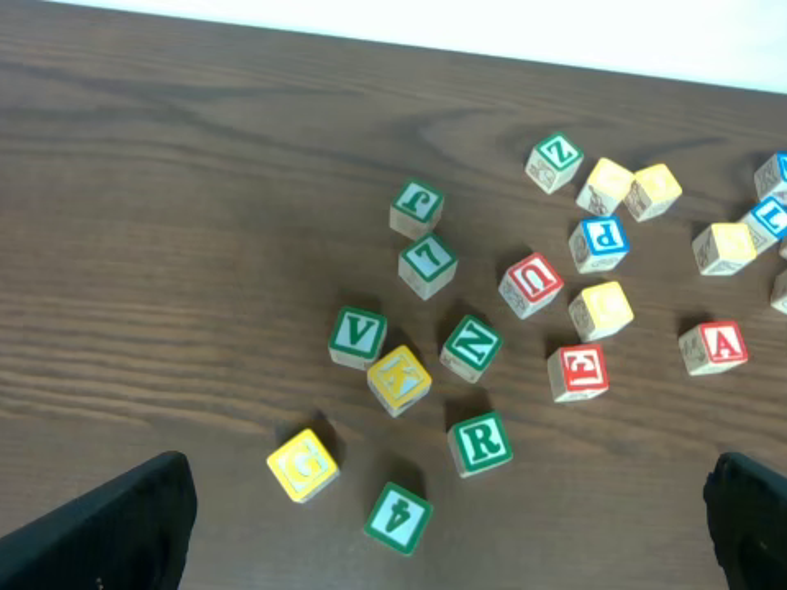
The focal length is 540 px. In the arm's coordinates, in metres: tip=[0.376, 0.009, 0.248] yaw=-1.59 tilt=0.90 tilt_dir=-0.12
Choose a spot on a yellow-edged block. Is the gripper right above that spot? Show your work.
Yellow-edged block: pixel (302, 464)
Spot straight below the gripper: (392, 524)
Offset right in the picture: about -0.054 m
Offset up in the picture: about 0.030 m
Picture right, in the arm's axes = (cos(yaw), sin(yaw)) = (cos(-1.59), sin(-1.59)) = (-0.019, -1.000)
Picture up, in the arm's axes = (-sin(yaw), cos(yaw)) = (1.000, -0.019)
Move = offset right * picture right + offset up * picture up = -0.054 * (-0.019, -1.000) + 0.030 * (1.000, -0.019) = (0.031, 0.053) m
Target = tip + move = (0.376, 0.009) + (0.031, 0.053) = (0.407, 0.062) m
Length of the move = sqrt(0.031^2 + 0.053^2) = 0.061 m
Lined up (within 0.02 m)? 0.061 >= 0.02, so no
